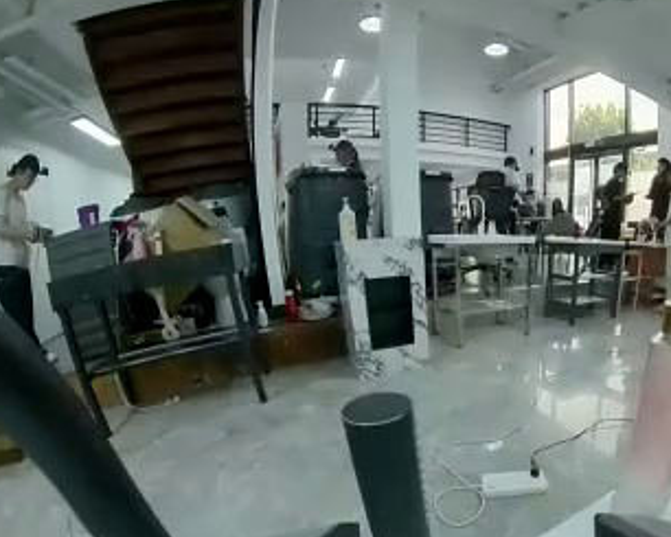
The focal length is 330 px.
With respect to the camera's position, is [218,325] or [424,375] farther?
[218,325]

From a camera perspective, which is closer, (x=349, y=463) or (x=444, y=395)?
(x=349, y=463)

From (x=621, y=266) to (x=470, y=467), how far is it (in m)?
2.973

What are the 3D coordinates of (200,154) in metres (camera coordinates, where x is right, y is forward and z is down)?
(-1.453, 3.792, -1.222)

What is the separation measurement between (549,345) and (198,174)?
3.934 m

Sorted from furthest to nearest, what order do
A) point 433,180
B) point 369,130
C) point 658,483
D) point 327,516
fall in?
point 369,130, point 433,180, point 327,516, point 658,483

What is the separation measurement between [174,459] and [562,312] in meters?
3.187

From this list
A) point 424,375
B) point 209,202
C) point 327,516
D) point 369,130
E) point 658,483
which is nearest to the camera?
point 658,483

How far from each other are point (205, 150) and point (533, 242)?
3.395 meters

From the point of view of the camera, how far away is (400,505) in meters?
0.116

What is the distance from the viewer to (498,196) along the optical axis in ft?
10.536

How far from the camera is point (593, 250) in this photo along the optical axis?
244.4 centimetres

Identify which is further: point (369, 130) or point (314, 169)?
point (369, 130)

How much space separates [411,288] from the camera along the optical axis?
194.2cm

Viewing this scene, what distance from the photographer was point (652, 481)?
0.140m

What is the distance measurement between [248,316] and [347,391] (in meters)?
0.861

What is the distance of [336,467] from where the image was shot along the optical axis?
1172 mm

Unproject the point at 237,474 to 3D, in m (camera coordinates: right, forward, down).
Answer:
(-0.451, 1.240, 0.788)

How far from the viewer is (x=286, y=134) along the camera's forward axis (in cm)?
365.1

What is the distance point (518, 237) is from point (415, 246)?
98.6 cm

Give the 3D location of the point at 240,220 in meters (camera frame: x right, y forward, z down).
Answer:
(-0.832, 3.148, -0.428)

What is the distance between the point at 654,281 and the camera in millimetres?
2659

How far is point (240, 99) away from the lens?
3.353 metres
